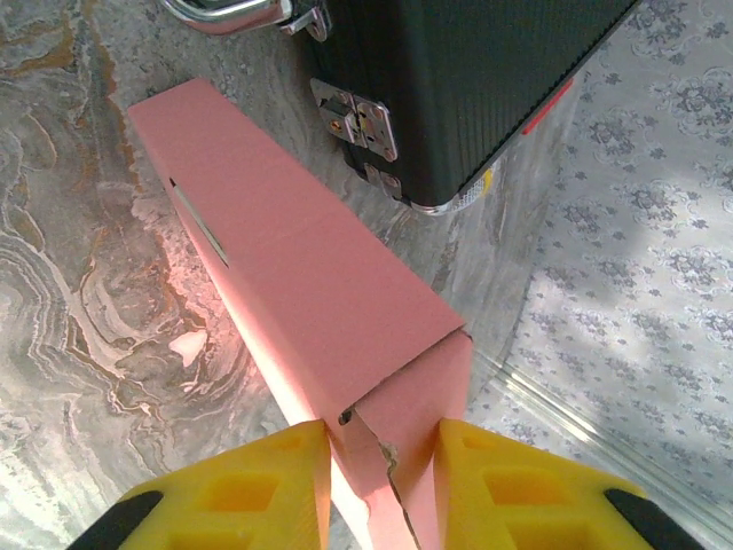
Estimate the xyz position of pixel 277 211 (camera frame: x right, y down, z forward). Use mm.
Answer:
(-22, -15, 107)

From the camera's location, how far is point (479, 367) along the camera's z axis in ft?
2.302

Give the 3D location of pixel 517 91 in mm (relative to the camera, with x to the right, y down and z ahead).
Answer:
(61, -78, 189)

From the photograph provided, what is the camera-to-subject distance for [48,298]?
15.6cm

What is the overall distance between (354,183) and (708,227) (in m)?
0.407

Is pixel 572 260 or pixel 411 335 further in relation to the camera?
pixel 572 260

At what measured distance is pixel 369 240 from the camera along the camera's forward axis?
100 millimetres

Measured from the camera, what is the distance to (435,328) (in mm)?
84

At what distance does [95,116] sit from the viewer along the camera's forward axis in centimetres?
13.8

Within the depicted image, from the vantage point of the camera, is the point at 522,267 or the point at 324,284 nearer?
the point at 324,284

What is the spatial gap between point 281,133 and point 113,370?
0.125 meters

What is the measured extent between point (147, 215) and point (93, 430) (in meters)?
0.106

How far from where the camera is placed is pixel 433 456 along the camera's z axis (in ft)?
0.290

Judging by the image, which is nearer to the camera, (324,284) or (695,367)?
(324,284)

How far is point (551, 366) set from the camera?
792 millimetres

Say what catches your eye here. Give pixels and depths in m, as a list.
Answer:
- paper box [299, 298]: 0.091 m

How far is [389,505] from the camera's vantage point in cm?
9.6

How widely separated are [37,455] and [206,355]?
7.9cm
